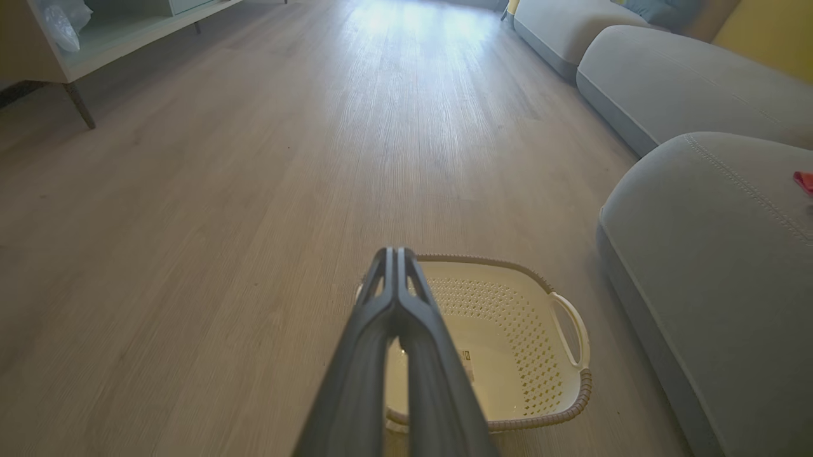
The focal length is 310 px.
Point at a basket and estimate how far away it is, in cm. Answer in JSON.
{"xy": [495, 299], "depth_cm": 53.6}
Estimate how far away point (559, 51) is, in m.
1.626
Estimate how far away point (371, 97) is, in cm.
119.7
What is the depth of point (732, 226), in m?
0.409
